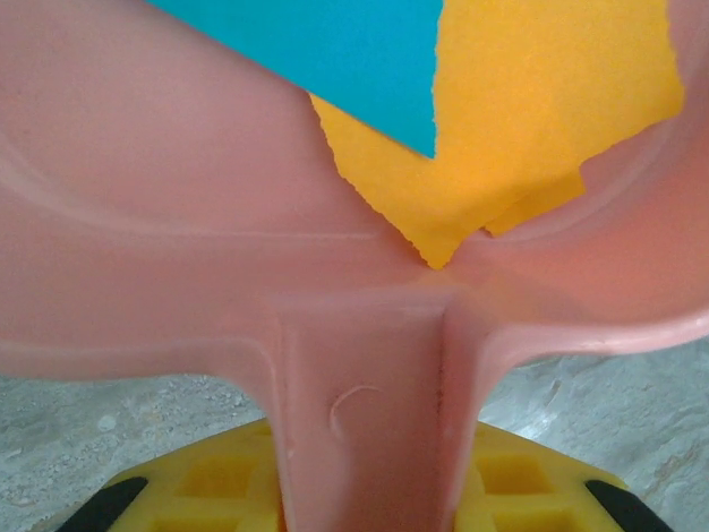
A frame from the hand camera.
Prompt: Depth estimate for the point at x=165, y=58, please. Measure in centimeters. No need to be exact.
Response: 7 cm

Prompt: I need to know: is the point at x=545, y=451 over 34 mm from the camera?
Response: yes

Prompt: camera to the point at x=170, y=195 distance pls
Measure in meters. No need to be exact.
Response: 0.08 m

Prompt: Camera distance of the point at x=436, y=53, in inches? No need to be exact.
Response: 3 in

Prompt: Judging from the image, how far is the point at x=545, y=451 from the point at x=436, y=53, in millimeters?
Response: 66 mm

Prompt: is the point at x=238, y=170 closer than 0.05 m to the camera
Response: no

